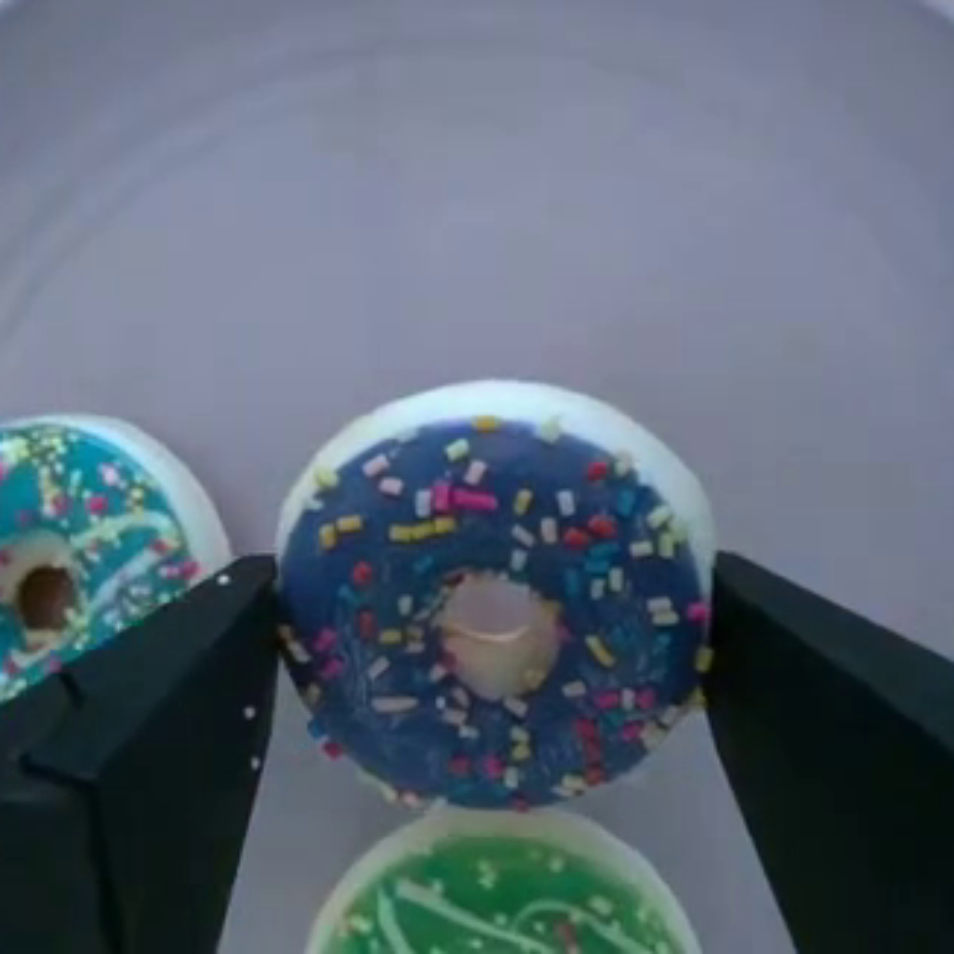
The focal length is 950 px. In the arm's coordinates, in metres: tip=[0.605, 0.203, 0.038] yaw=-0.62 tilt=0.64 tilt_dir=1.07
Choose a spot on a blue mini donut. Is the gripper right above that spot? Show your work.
Blue mini donut: at (493, 595)
Where the gripper would land: (494, 603)
Gap right in the image ≈ -0.001 m
Gap up in the image ≈ -0.001 m
Image right, in the arm's axes = (cos(yaw), sin(yaw)) = (cos(-0.62), sin(-0.62)) = (0.814, -0.581)
Image up, in the arm's axes = (-sin(yaw), cos(yaw)) = (0.581, 0.814)
Move = gap right · image right + gap up · image up = -0.001 · (0.814, -0.581) + (-0.001) · (0.581, 0.814) = (-0.001, 0.000) m
Target = tip + move = (0.605, 0.203) + (-0.001, 0.000) = (0.604, 0.203) m
Distance to move = √((-0.001)² + 0.000²) = 0.001 m
Lined up (within 0.02 m)? 0.001 < 0.02, so yes
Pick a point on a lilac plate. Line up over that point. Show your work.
Lilac plate: at (929, 282)
Where the gripper would land: (494, 603)
Gap right in the image ≈ 0.049 m
Gap up in the image ≈ 0.033 m
Image right, in the arm's axes = (cos(yaw), sin(yaw)) = (cos(-0.62), sin(-0.62)) = (0.814, -0.581)
Image up, in the arm's axes = (-sin(yaw), cos(yaw)) = (0.581, 0.814)
Move = gap right · image right + gap up · image up = 0.049 · (0.814, -0.581) + 0.033 · (0.581, 0.814) = (0.059, -0.002) m
Target = tip + move = (0.605, 0.203) + (0.059, -0.002) = (0.664, 0.201) m
Distance to move = √(0.059² + (-0.002)²) = 0.059 m
Lined up before moving (within 0.02 m)? 0.059 ≥ 0.02, so no
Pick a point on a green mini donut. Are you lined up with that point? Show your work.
Green mini donut: at (493, 905)
Where the gripper would land: (494, 603)
Gap right in the image ≈ -0.001 m
Gap up in the image ≈ -0.030 m
Image right, in the arm's axes = (cos(yaw), sin(yaw)) = (cos(-0.62), sin(-0.62)) = (0.814, -0.581)
Image up, in the arm's axes = (-sin(yaw), cos(yaw)) = (0.581, 0.814)
Move = gap right · image right + gap up · image up = -0.001 · (0.814, -0.581) + (-0.030) · (0.581, 0.814) = (-0.018, -0.024) m
Target = tip + move = (0.605, 0.203) + (-0.018, -0.024) = (0.587, 0.179) m
Distance to move = √((-0.018)² + (-0.024)²) = 0.030 m
Lined up (within 0.02 m)? 0.030 ≥ 0.02, so no
